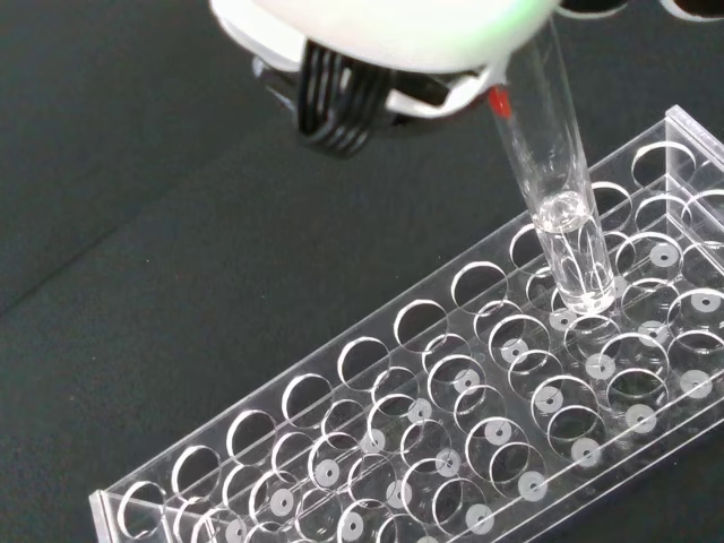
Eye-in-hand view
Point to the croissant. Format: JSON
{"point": null}
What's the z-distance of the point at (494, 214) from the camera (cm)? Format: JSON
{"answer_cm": 32.9}
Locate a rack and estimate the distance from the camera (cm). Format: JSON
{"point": [475, 419], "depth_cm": 28.4}
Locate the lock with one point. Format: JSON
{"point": null}
